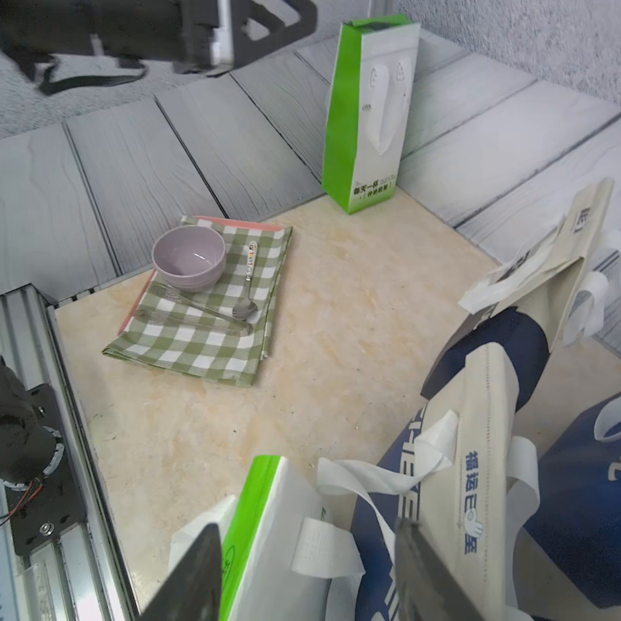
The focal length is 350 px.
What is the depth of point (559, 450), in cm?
38.2
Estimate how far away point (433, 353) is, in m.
0.51
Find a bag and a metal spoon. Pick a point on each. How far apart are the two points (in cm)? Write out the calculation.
Bag: at (377, 44), depth: about 50.3 cm
Metal spoon: at (246, 307), depth: about 53.7 cm
Offset in the image plane: about 40.4 cm
Depth offset = 53.7 - 50.3 = 3.4 cm
Total distance = sqrt(offset in the image plane^2 + depth offset^2) = sqrt(40.4^2 + 3.4^2) = 40.5 cm
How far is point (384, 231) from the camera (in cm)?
65.5
